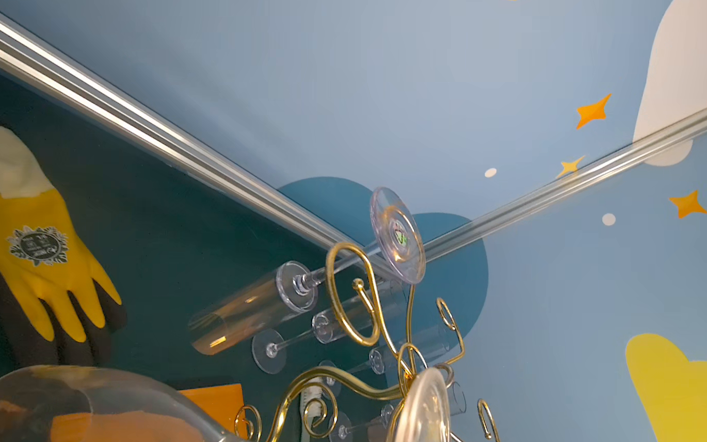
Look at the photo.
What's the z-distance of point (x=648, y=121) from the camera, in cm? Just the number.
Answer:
64.6
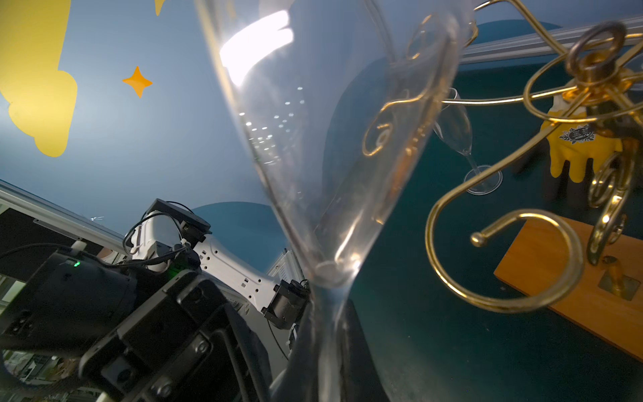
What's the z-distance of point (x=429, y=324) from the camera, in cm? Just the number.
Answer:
39.3
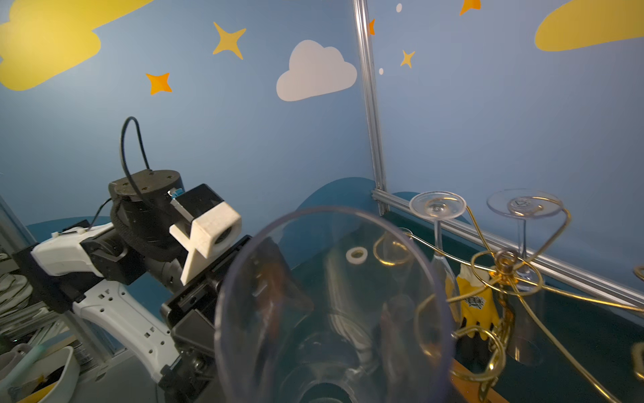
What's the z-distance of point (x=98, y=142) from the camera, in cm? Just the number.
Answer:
54.3
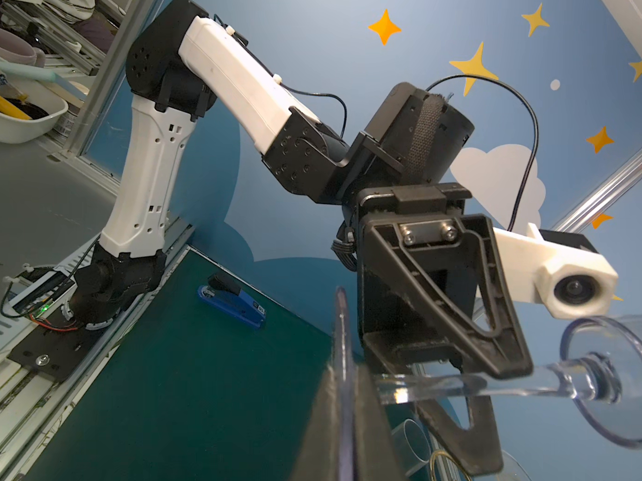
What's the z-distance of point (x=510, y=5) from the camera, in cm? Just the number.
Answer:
55.5
